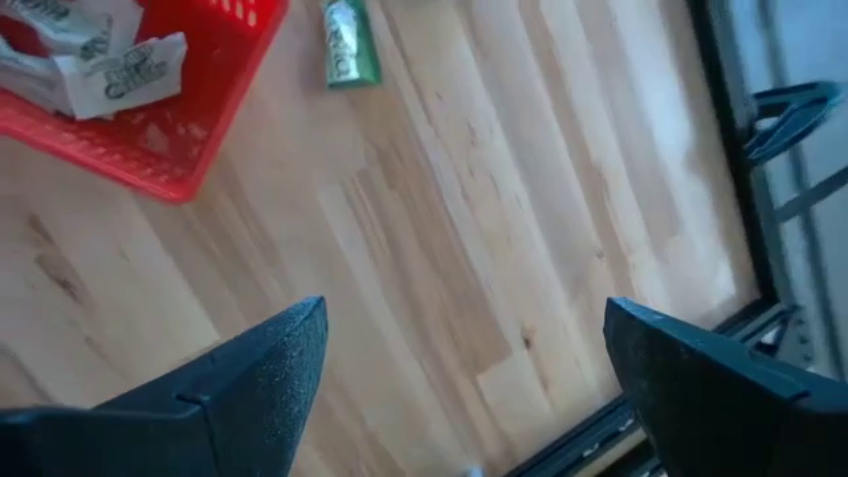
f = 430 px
From the fingertips, the distance to the packet at 115,84 comes to 225 mm.
From the fingertips, the distance to the red perforated plastic basket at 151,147 comes to 215 mm.
